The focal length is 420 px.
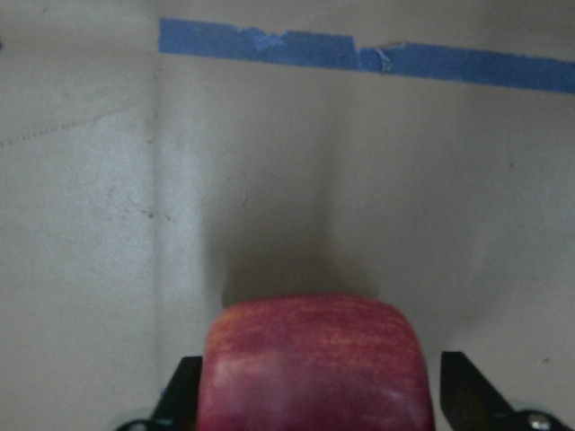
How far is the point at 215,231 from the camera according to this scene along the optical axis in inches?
5.88

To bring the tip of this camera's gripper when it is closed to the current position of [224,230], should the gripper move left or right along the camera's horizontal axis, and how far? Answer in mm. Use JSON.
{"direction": "left", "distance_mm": 35}

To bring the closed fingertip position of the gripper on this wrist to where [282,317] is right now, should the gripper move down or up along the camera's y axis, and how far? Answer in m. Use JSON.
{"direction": "up", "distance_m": 0.028}

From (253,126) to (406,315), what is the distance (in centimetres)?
9.3

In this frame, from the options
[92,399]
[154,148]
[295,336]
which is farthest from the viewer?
[92,399]

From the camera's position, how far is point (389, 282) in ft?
0.516

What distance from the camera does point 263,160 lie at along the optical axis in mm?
141

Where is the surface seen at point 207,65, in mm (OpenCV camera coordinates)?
(-25, -47, 130)

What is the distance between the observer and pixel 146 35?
0.416 ft

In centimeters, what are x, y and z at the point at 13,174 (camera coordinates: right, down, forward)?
(-9.4, -1.4, 14.1)

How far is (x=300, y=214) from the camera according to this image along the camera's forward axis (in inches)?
5.80

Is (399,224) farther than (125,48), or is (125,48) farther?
(399,224)

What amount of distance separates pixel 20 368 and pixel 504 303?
0.640ft

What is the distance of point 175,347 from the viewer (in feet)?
0.546

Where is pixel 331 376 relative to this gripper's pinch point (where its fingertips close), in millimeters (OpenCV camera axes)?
(-1, -14, -48)

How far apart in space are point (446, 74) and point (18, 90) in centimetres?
13.5

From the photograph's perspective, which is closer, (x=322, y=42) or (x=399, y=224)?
(x=322, y=42)

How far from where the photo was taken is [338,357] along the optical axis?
11.5 cm

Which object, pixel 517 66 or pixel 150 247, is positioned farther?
pixel 150 247

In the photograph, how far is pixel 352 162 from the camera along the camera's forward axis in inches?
5.56

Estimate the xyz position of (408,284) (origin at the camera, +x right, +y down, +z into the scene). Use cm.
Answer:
(4.5, 2.6, 15.8)

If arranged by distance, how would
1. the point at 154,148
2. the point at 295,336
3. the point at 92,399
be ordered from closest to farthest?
the point at 295,336 → the point at 154,148 → the point at 92,399

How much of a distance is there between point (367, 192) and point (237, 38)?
0.065 metres

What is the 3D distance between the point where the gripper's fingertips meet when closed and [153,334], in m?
0.066

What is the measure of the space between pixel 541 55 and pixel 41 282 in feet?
0.619

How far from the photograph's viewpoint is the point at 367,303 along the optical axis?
5.19 inches

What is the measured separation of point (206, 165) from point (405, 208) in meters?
0.071
